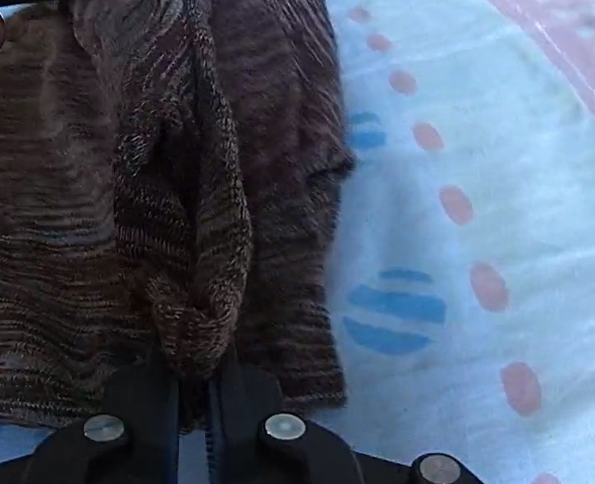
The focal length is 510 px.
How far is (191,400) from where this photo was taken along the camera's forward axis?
10.4 centimetres

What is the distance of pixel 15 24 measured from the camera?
27.3 cm

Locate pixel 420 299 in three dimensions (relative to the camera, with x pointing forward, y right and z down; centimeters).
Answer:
(14.8, 3.7, 1.7)

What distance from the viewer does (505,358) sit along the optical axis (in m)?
0.131

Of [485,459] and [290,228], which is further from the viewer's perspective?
[290,228]

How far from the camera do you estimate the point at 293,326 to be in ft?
0.465

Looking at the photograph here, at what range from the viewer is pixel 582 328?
0.127 m

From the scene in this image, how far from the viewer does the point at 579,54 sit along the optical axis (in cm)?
17.8

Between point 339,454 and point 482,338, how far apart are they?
7.5cm

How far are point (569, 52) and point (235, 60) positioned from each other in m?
0.147

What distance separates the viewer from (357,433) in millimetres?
132

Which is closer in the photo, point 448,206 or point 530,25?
point 448,206

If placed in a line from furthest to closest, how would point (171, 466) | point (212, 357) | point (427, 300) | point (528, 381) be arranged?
point (427, 300), point (528, 381), point (212, 357), point (171, 466)

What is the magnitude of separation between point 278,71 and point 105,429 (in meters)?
0.161

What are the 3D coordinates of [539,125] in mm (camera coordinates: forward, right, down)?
(167, 91, -39)

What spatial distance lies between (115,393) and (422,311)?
9.1cm

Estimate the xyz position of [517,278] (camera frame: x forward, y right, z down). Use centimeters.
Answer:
(14.2, 6.7, 1.2)

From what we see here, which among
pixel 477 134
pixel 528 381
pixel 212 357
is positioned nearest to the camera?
pixel 212 357

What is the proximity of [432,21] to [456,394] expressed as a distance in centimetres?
16.7

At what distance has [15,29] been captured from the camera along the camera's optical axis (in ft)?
0.884

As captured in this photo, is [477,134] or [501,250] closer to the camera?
[501,250]

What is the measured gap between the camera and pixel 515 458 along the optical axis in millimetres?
116

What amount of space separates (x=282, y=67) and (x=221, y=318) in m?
0.129
